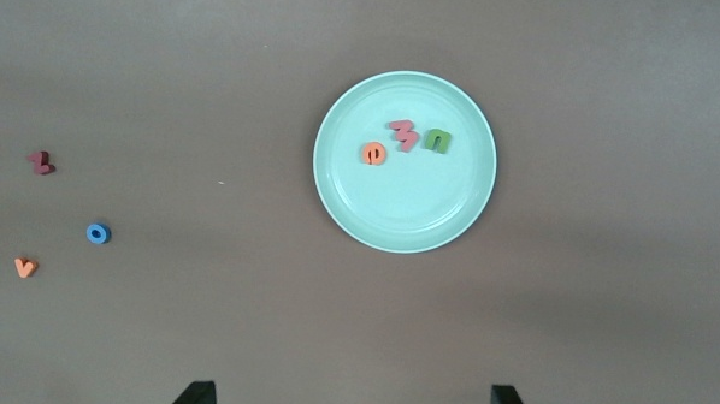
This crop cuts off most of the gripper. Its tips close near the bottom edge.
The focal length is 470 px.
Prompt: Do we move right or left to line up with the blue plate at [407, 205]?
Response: right

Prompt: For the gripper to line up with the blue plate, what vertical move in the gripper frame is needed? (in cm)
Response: up: 4.0 cm

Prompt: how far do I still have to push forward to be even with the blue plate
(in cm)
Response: approximately 38.0 cm

